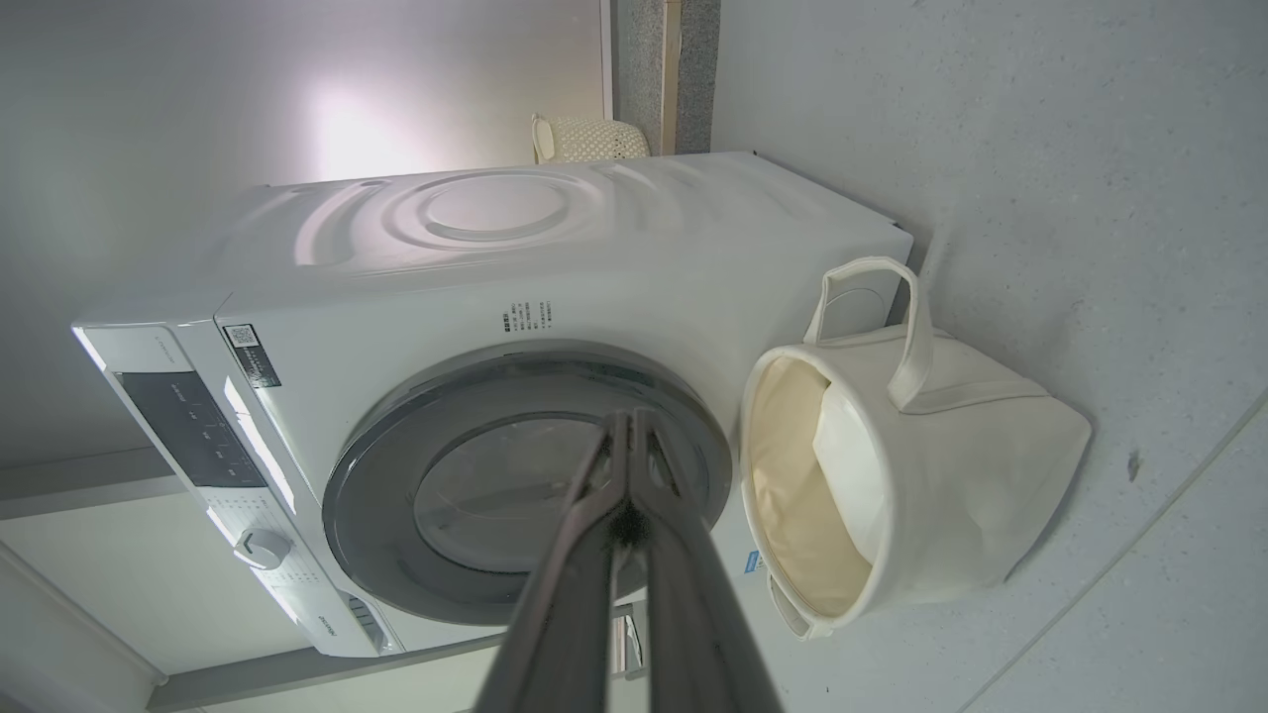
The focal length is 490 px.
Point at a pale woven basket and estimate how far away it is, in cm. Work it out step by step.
Pixel: (589, 139)
Edge pixels: (532, 139), (646, 139)
Size in pixels = 646 - 532 = 114 px
Real size ≈ 24.9 cm
Distance = focal length × real size / size in pixels = 490 × 24.9 / 114 = 107.0 cm
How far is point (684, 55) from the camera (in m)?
0.956
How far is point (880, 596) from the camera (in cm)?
41.6
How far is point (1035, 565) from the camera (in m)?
0.474
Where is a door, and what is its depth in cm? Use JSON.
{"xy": [525, 494], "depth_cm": 63.4}
